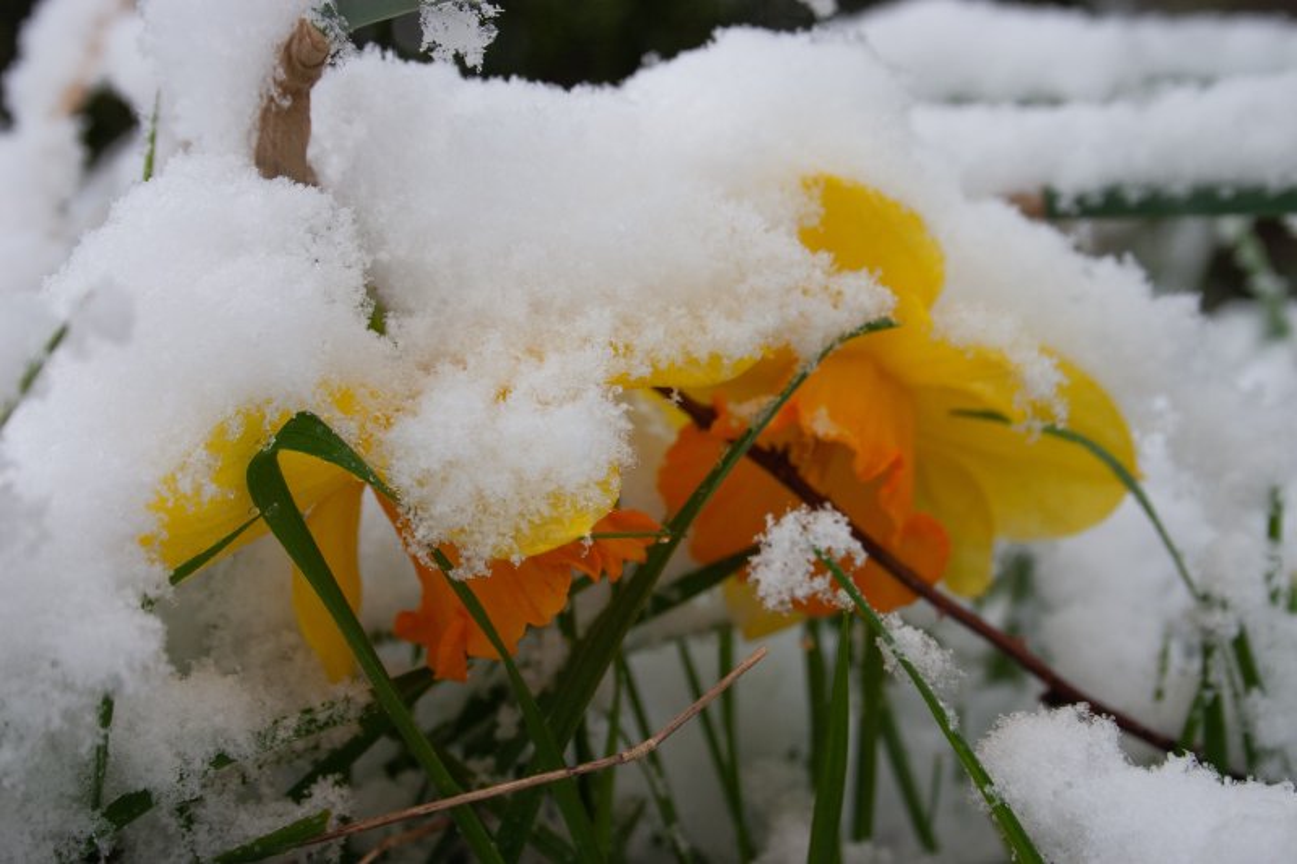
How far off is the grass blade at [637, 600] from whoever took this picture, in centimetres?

Looks like 22.0 cm.

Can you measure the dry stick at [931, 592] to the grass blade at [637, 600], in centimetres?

I'd say 5.2 cm.

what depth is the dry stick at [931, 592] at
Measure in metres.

I'd estimate 0.245 m.

